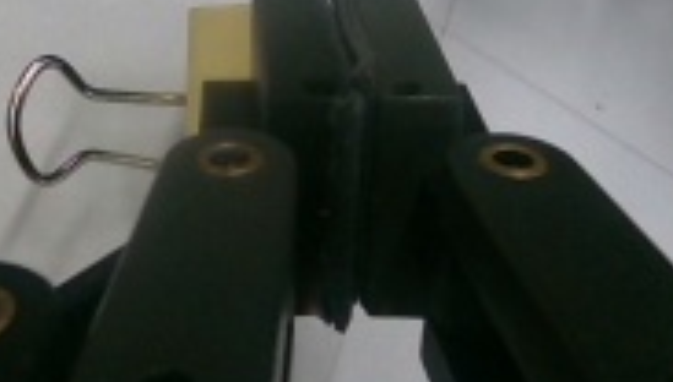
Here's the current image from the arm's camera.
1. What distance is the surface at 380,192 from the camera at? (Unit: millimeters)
About 91 millimeters from the camera.
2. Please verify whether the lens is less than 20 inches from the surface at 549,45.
Yes
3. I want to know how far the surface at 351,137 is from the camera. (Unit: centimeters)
Approximately 8.8 centimeters.
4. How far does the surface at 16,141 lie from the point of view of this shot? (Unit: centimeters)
That's 12.7 centimeters.
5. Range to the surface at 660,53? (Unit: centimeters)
I'd estimate 21.4 centimeters.
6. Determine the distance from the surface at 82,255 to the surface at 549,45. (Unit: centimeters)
I get 12.3 centimeters.
